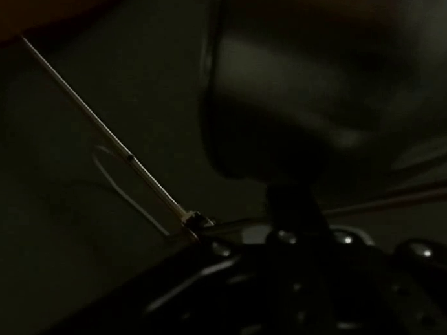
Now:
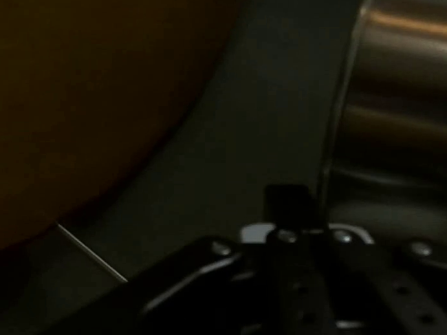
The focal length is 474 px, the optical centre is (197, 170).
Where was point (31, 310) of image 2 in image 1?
out of view
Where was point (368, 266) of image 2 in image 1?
on the gripper
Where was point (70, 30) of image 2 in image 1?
out of view
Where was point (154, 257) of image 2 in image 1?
[118, 93]
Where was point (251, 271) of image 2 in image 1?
on the gripper
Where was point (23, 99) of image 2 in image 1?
out of view
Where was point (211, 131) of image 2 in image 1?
out of view
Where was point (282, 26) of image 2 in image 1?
out of view
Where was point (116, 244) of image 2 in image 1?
[80, 73]
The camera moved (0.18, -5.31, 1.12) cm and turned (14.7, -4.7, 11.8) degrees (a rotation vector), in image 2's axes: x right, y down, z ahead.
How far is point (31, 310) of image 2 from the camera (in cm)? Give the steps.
Same point in image 1: out of view, so can't triangulate
Estimated depth: about 96.3 cm
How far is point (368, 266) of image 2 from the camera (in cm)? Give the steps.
Same point in image 1: it moves with the camera, so can't triangulate
Estimated depth: about 11.1 cm
